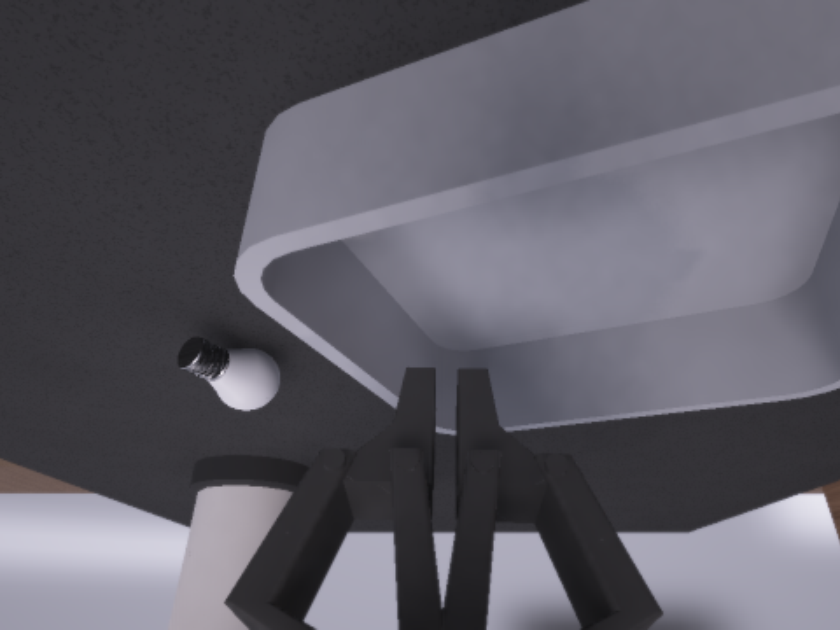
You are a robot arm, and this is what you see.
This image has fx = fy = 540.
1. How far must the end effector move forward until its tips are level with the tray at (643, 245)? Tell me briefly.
Looks like 2.0 in.
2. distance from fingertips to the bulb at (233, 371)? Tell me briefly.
About 4.5 in straight-line.
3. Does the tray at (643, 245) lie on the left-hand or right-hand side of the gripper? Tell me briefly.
Hmm, right.
